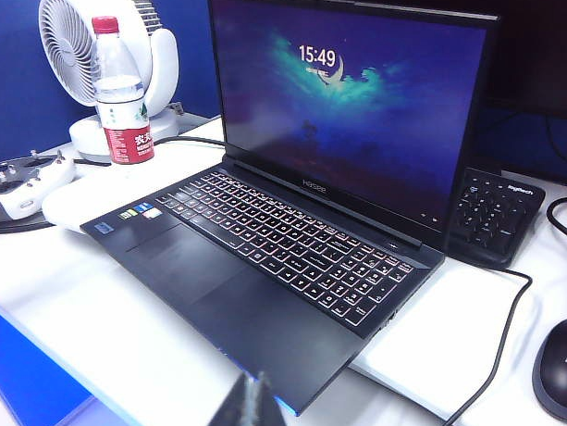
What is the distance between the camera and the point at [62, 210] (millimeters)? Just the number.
565

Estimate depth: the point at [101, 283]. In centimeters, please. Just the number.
51.0

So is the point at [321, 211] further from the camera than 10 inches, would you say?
Yep.

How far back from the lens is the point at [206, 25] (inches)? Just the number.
36.5

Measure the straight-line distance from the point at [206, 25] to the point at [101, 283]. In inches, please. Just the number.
25.5

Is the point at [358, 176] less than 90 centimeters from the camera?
Yep.

